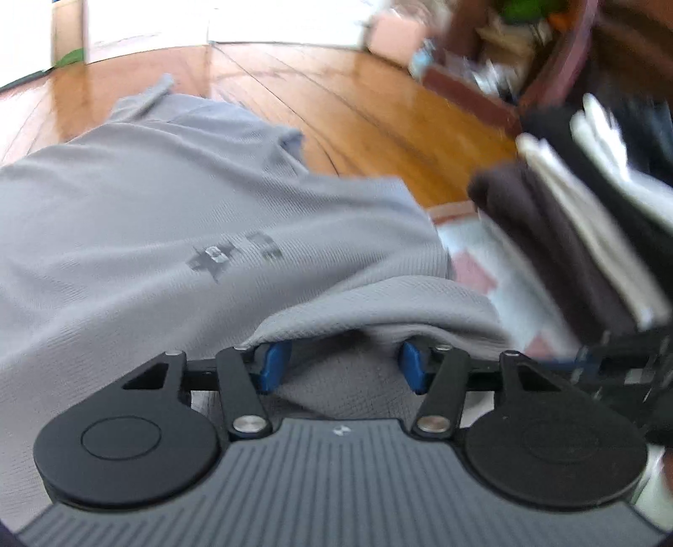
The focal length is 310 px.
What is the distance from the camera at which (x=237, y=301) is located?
19.9cm

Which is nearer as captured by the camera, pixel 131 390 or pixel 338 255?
pixel 131 390

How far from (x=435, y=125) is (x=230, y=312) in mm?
605

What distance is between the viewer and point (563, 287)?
24.0cm

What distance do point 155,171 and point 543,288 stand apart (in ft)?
1.362

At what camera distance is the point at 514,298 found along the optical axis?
28.8 cm

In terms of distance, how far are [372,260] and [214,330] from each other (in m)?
0.121

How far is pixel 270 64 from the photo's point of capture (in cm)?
68.4

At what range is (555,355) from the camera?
0.813 ft

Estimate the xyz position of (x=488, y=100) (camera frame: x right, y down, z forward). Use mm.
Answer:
(414, -482, 738)

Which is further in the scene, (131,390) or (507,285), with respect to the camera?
(507,285)

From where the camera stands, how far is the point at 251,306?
0.199 meters

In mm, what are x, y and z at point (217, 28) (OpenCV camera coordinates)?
(-438, -837, 792)

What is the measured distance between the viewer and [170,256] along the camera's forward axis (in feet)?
0.713

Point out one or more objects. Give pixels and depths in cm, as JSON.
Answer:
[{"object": "grey shirt", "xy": [211, 203], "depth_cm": 26.6}]

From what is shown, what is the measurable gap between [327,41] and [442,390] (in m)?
1.388

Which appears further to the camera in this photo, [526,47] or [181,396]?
[526,47]

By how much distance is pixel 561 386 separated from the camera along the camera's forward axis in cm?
6.9
